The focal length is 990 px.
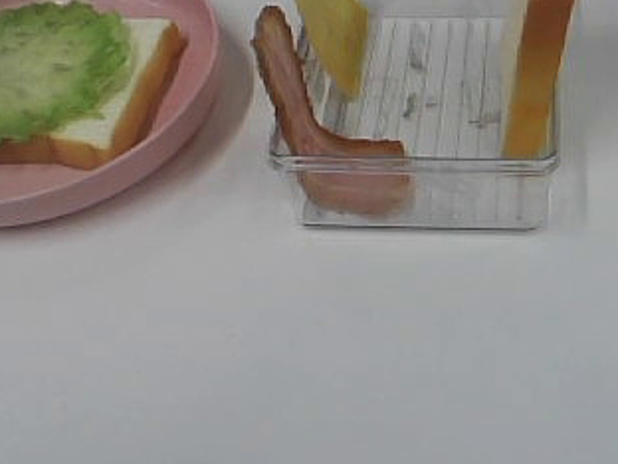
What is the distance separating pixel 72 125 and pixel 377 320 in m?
0.193

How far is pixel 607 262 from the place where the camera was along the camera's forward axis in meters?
0.444

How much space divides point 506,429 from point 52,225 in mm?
252

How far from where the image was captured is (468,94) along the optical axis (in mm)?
538

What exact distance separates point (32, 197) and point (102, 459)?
13.7cm

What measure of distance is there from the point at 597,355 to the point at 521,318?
38 mm

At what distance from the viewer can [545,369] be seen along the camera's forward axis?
0.409 metres

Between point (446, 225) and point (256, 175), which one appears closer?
point (446, 225)

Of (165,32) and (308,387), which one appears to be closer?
(308,387)

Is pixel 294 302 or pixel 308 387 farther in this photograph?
pixel 294 302

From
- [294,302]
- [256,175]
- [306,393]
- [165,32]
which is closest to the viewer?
[306,393]

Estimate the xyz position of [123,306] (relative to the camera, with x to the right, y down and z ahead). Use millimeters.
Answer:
(-84, 35, 470)

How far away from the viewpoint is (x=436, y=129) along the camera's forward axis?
522 mm

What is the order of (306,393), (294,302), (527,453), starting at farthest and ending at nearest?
(294,302) > (306,393) > (527,453)

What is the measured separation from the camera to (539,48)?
0.433 meters

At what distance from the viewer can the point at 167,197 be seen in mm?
517

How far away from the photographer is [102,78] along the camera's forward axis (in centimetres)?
54.3

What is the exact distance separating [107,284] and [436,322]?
0.516ft

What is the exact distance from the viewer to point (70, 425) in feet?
1.404

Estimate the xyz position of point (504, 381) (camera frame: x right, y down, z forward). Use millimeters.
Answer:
(82, 63, 408)

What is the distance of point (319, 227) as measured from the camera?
19.14 inches

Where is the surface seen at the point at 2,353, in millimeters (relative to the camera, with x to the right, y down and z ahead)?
(-135, 55, 461)

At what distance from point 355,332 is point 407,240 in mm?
59
